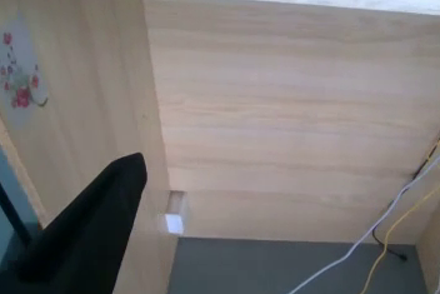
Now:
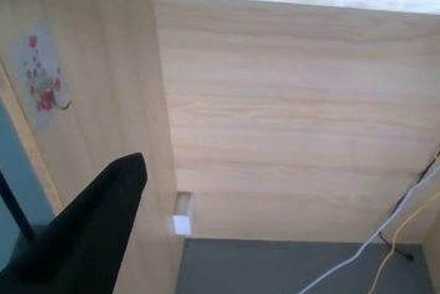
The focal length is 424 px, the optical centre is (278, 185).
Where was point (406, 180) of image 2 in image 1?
[399, 180]
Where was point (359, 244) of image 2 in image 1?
[351, 244]
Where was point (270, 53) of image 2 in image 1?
[260, 52]
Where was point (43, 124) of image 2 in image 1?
[18, 121]
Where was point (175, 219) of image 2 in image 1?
[167, 218]
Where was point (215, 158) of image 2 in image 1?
[207, 157]
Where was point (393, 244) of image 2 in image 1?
[385, 244]
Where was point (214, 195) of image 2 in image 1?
[206, 194]
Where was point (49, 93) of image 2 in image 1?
[25, 90]
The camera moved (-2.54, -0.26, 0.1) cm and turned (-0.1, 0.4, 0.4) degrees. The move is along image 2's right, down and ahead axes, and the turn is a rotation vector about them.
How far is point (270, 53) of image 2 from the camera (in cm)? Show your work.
Match in image 1: (260, 52)
Lens distortion: small
Without the rotation = (260, 52) rotated by (0.1, -0.4, -0.4) degrees = (256, 51)
Shift in x = 256 - 270 = -14 px
Pixels from centre = 256 - 278 = -22 px
Depth = (focal length * move right - pixels from centre * move ahead) / shift = (424 * (-2.54) - (-22) * 0.1) / (-14) = (-1076.96 - (-2.2)) / (-14) = -1074.76 / (-14) = 76.8 cm
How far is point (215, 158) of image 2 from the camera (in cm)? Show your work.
Match in image 1: (207, 157)
Lens distortion: small
Without the rotation = (207, 157) rotated by (0.1, -0.4, -0.4) degrees = (204, 157)
Shift in x = 204 - 215 = -11 px
Pixels from centre = 204 - 278 = -74 px
Depth = (focal length * move right - pixels from centre * move ahead) / shift = (424 * (-2.54) - (-74) * 0.1) / (-11) = (-1076.96 - (-7.4)) / (-11) = -1069.56 / (-11) = 97.2 cm
